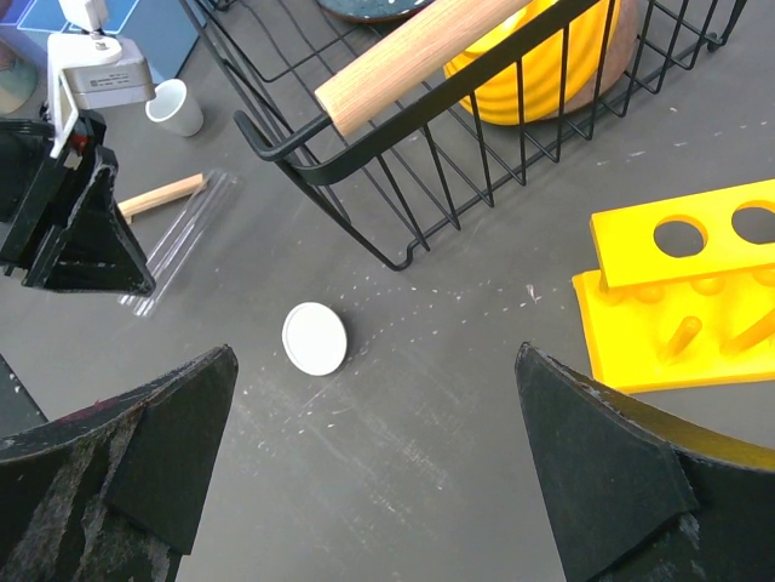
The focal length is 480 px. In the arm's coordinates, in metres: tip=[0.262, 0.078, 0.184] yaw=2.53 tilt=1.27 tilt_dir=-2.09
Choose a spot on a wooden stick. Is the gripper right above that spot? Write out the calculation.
Wooden stick: at (451, 24)
Going straight down, the gripper lands at: (455, 423)
Offset right in the image ≈ 0.034 m
Offset up in the image ≈ 0.103 m
Image right, in the arm's axes = (cos(yaw), sin(yaw)) = (cos(2.53), sin(2.53)) = (-0.819, 0.574)
Image up, in the arm's axes = (-sin(yaw), cos(yaw)) = (-0.574, -0.819)
Move = offset right × image right + offset up × image up = 0.034 × (-0.819, 0.574) + 0.103 × (-0.574, -0.819) = (-0.087, -0.065) m
Goal = tip + move = (0.262, 0.078) + (-0.087, -0.065) = (0.175, 0.013) m
Length of the move = √((-0.087)² + (-0.065)²) = 0.109 m
Lined up (within 0.02 m)? 0.109 ≥ 0.02, so no
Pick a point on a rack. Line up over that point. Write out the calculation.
Rack: at (409, 163)
Going straight down, the gripper lands at: (455, 423)
Offset right in the image ≈ -0.024 m
Offset up in the image ≈ 0.199 m
Image right, in the arm's axes = (cos(yaw), sin(yaw)) = (cos(2.53), sin(2.53)) = (-0.819, 0.574)
Image up, in the arm's axes = (-sin(yaw), cos(yaw)) = (-0.574, -0.819)
Move = offset right × image right + offset up × image up = -0.024 × (-0.819, 0.574) + 0.199 × (-0.574, -0.819) = (-0.095, -0.177) m
Goal = tip + move = (0.262, 0.078) + (-0.095, -0.177) = (0.167, -0.099) m
Length of the move = √((-0.095)² + (-0.177)²) = 0.201 m
Lined up already (within 0.02 m)? 0.201 ≥ 0.02, so no
